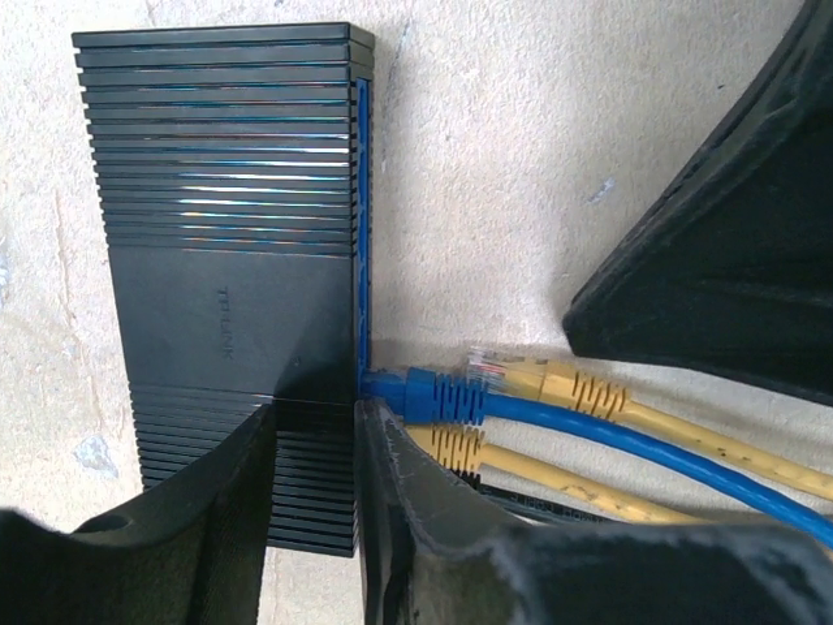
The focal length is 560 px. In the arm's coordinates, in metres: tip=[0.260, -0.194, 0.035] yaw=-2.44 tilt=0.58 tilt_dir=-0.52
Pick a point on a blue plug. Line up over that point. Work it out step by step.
Blue plug: pixel (418, 388)
Spot straight below the gripper: (323, 409)
Offset right in the picture ≈ 0.024 m
Offset up in the picture ≈ 0.004 m
Picture right, in the arm's axes = (cos(yaw), sin(yaw)) = (cos(-2.44), sin(-2.44)) = (-0.764, -0.645)
Picture up, in the arm's axes = (-sin(yaw), cos(yaw)) = (0.645, -0.764)
Move = offset right × picture right + offset up × picture up = 0.024 × (-0.764, -0.645) + 0.004 × (0.645, -0.764) = (-0.016, -0.019) m
Target = tip + move = (0.260, -0.194) + (-0.016, -0.019) = (0.244, -0.213) m
Distance to move = √((-0.016)² + (-0.019)²) = 0.025 m
Lined up before moving (within 0.02 m)? 0.025 ≥ 0.02, so no
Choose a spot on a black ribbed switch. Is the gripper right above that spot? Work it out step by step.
Black ribbed switch: pixel (229, 235)
Spot straight below the gripper: (323, 409)
Offset right in the picture ≈ -0.022 m
Offset up in the picture ≈ 0.046 m
Picture right, in the arm's axes = (cos(yaw), sin(yaw)) = (cos(-2.44), sin(-2.44)) = (-0.764, -0.645)
Picture up, in the arm's axes = (-sin(yaw), cos(yaw)) = (0.645, -0.764)
Move = offset right × picture right + offset up × picture up = -0.022 × (-0.764, -0.645) + 0.046 × (0.645, -0.764) = (0.046, -0.021) m
Target = tip + move = (0.260, -0.194) + (0.046, -0.021) = (0.306, -0.215) m
Distance to move = √(0.046² + (-0.021)²) = 0.051 m
Lined up (within 0.02 m)? 0.051 ≥ 0.02, so no
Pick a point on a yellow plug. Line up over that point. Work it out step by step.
Yellow plug: pixel (457, 445)
Spot straight below the gripper: (323, 409)
Offset right in the picture ≈ 0.036 m
Offset up in the picture ≈ -0.012 m
Picture right, in the arm's axes = (cos(yaw), sin(yaw)) = (cos(-2.44), sin(-2.44)) = (-0.764, -0.645)
Picture up, in the arm's axes = (-sin(yaw), cos(yaw)) = (0.645, -0.764)
Move = offset right × picture right + offset up × picture up = 0.036 × (-0.764, -0.645) + (-0.012) × (0.645, -0.764) = (-0.035, -0.014) m
Target = tip + move = (0.260, -0.194) + (-0.035, -0.014) = (0.225, -0.208) m
Distance to move = √((-0.035)² + (-0.014)²) = 0.038 m
Lined up before moving (within 0.02 m)? 0.038 ≥ 0.02, so no
